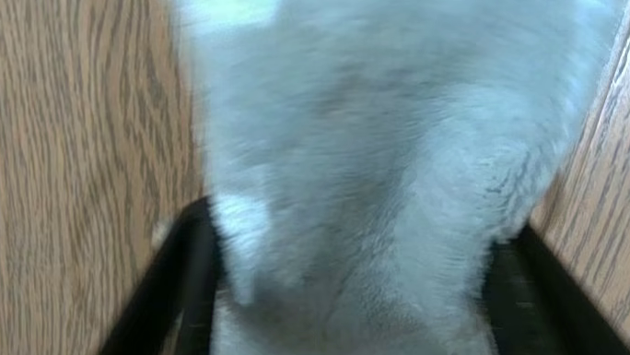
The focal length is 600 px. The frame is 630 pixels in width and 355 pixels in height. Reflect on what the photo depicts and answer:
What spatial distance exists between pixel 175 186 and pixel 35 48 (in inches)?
3.18

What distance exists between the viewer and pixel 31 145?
26.3cm

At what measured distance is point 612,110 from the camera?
0.739 ft

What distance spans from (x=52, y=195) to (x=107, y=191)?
1.11 inches

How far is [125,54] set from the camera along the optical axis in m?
0.244

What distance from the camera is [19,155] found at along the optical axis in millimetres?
265

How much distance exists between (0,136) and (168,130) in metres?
0.080

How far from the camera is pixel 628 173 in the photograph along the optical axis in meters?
0.234

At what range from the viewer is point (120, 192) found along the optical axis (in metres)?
0.264

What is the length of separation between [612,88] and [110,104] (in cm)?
19.9

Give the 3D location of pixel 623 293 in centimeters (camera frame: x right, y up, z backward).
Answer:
(13.1, -4.9, -25.0)

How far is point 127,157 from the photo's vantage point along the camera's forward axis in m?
0.258

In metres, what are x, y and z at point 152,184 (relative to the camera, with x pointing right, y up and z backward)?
(-0.073, -0.003, -0.261)

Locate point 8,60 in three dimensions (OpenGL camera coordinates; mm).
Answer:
(-131, 50, -252)

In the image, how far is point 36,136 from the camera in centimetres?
26.1

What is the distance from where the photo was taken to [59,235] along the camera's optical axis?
0.276 m
